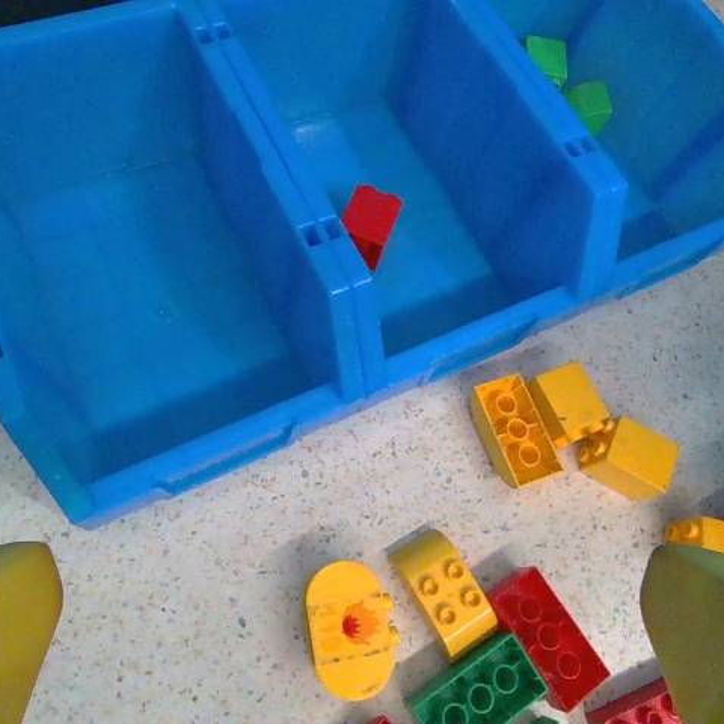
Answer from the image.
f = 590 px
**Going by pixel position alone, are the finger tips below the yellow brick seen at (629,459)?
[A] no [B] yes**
[B] yes

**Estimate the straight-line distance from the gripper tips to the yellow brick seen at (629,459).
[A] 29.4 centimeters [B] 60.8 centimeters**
[A] 29.4 centimeters

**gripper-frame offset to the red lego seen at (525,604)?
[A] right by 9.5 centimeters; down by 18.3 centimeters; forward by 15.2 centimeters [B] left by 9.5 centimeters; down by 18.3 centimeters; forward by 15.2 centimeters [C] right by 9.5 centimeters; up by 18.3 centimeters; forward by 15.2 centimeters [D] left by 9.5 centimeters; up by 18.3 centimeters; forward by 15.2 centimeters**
[A] right by 9.5 centimeters; down by 18.3 centimeters; forward by 15.2 centimeters

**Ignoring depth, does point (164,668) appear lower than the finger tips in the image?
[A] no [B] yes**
[B] yes

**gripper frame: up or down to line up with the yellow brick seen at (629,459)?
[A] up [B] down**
[B] down

